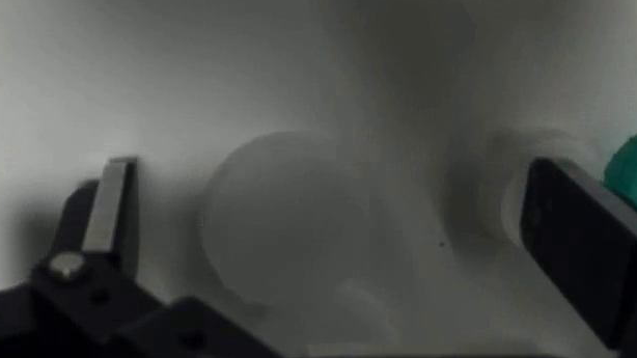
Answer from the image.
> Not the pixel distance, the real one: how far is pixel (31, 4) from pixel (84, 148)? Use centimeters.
3.3 cm
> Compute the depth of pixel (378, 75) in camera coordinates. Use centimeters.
16.7 cm
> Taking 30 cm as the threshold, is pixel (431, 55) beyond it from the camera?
nope
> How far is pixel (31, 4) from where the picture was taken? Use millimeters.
131 mm
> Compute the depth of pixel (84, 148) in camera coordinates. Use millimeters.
146 mm
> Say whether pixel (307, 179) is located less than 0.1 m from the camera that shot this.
nope
